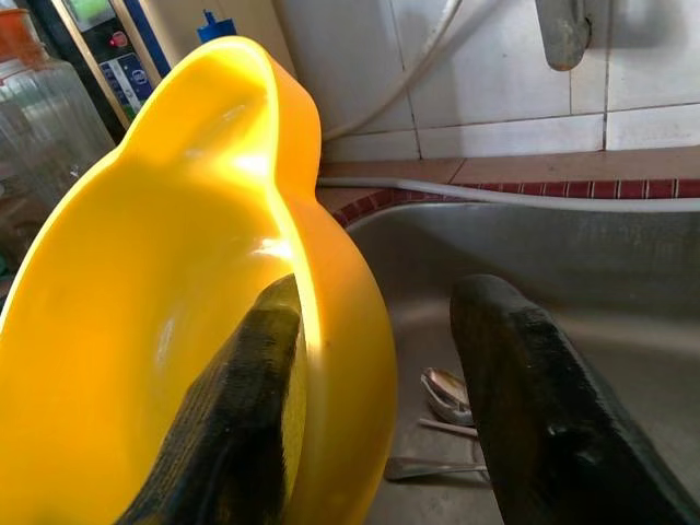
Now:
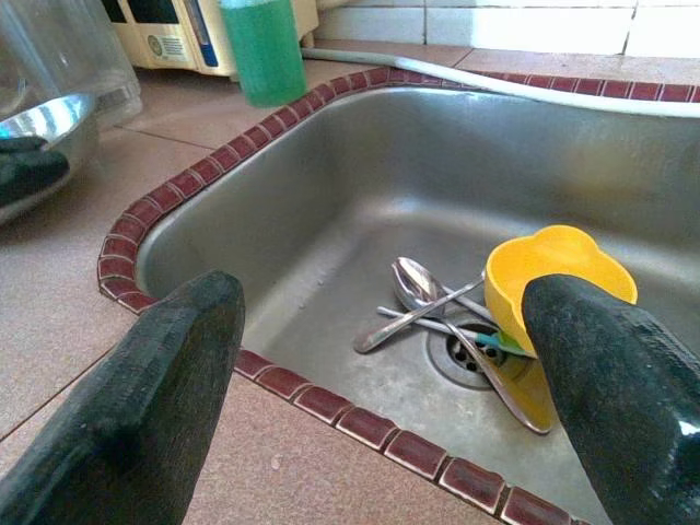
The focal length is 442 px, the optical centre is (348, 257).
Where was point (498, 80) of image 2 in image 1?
[494, 191]
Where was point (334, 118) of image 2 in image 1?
hidden
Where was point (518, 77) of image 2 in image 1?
[512, 186]
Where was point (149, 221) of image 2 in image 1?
hidden
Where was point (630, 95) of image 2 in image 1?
[619, 195]
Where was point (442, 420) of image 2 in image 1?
out of view
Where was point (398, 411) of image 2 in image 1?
out of view
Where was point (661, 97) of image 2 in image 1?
[647, 194]
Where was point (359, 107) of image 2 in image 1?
[370, 228]
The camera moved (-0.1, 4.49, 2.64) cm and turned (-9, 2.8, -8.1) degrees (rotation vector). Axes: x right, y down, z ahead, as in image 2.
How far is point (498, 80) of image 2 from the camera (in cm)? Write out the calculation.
Match in image 1: (494, 191)
Lens distortion: small
With the camera's turn undone = (494, 191) rotated by (9, -2.8, 8.1) degrees = (488, 140)
Parallax in y = 140 − 80 = 60 px
Pixels from centre = 140 − 257 = -117 px
Depth = (focal length × move down − pixels from centre × move ahead) ÷ parallax = (442 × 4.49 − (-117) × 2.64) ÷ 60 = (1984.58 − (-308.88)) ÷ 60 = 2293.46 ÷ 60 = 38.2 cm
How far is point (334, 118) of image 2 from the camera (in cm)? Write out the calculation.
Match in image 1: hidden, so can't triangulate
Estimated depth ≈ 42.1 cm
